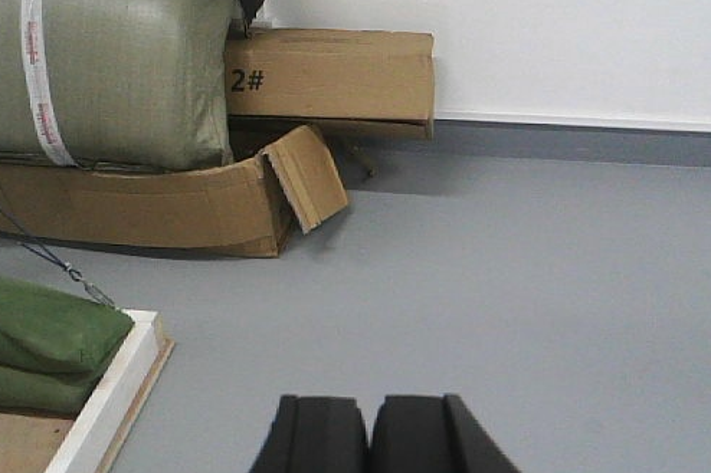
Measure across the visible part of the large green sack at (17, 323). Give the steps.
Physical size ≈ 16.2 cm
Endpoints: (12, 366), (23, 281)
Apparent size = √((23 − 12)² + (366 − 281)²) = 86 px
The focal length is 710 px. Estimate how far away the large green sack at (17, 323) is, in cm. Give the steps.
Distance = focal length × physical size / apparent size = 710 × 16.2 / 86 = 133.7 cm
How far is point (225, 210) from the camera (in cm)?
158.2
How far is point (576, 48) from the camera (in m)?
1.863
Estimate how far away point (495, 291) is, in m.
1.583
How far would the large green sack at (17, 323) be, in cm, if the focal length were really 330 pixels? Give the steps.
Distance = focal length × physical size / apparent size = 330 × 16.2 / 86 = 62.2 cm
